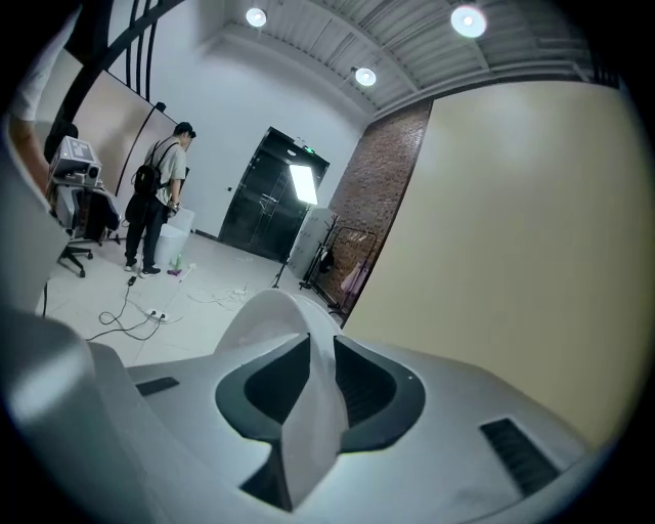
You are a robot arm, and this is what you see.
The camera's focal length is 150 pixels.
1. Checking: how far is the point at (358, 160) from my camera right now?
3678 millimeters
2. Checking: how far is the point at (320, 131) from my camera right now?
3511 millimeters
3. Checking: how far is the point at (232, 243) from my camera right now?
3580 millimeters
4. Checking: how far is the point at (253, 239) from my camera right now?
3792 millimeters
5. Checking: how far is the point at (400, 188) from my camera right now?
2326 millimeters
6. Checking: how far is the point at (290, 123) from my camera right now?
3137 millimeters
